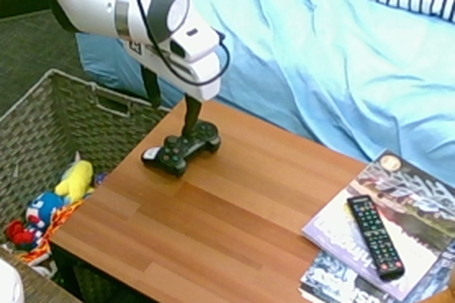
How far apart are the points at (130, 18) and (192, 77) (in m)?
0.18
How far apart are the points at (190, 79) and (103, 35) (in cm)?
17.3
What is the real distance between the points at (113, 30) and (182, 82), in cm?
18.9
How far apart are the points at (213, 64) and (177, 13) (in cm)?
13.1
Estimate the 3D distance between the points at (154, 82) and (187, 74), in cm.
12.9
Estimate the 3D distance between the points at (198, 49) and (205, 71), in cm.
3.8
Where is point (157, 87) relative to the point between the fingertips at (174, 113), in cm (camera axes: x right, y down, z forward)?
-2.8, -4.6, -0.7
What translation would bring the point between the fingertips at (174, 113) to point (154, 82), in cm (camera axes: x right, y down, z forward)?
-3.3, -5.3, -2.0
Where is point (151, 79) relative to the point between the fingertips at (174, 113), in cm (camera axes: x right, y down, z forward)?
-3.8, -5.8, -2.9
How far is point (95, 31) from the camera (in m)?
0.93
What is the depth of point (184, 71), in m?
1.05
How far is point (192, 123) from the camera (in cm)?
115.2
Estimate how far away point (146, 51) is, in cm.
110.5
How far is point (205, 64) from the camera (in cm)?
102.1
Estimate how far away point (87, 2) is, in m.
0.90
